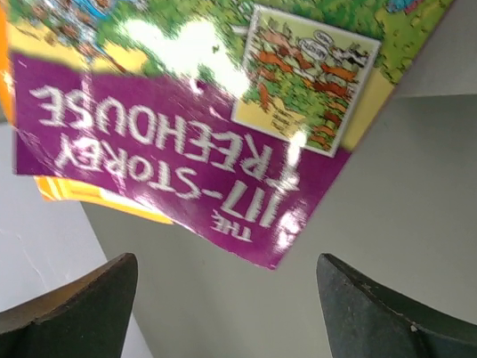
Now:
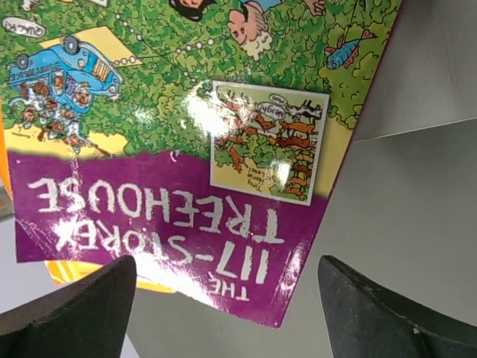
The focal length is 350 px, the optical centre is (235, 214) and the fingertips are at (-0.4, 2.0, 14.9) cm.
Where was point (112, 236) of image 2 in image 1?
[118, 160]
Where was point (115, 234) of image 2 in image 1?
[121, 158]
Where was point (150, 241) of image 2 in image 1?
[157, 170]
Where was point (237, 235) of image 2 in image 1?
[250, 176]
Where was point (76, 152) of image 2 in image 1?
[88, 63]
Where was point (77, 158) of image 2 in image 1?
[90, 71]
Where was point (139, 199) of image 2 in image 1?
[151, 125]
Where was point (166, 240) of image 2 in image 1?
[174, 171]
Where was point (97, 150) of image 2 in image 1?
[112, 64]
